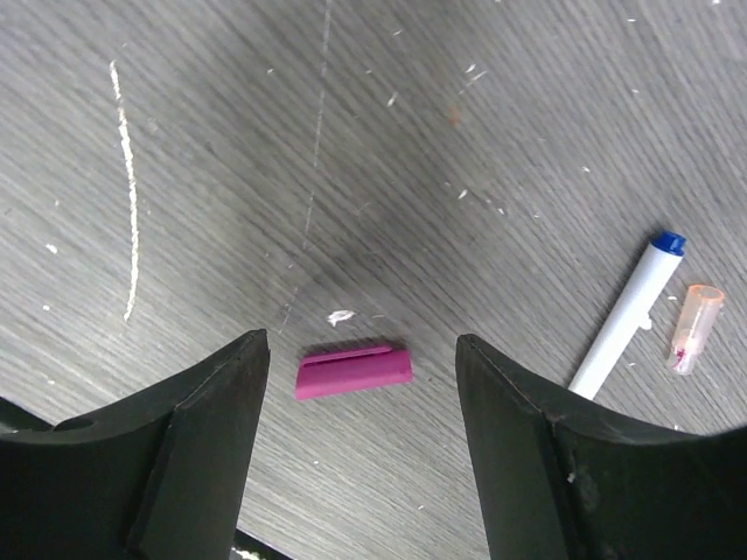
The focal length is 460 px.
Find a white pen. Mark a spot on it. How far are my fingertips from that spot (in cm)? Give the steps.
Where the fingertips would meet: pixel (360, 340), depth: about 14.9 cm
White pen: pixel (660, 261), depth: about 14.2 cm
Forward = object depth - fingertip depth = 14.2 - 14.9 = -0.7 cm
Right of the fingertips: about 9.4 cm
Down from the fingertips: about -2.5 cm
Total distance = sqrt(forward^2 + right^2 + down^2) = sqrt((-0.7)^2 + 9.4^2 + (-2.5)^2) = 9.8 cm
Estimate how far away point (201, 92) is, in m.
0.122
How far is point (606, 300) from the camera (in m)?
0.158
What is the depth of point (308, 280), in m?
0.150
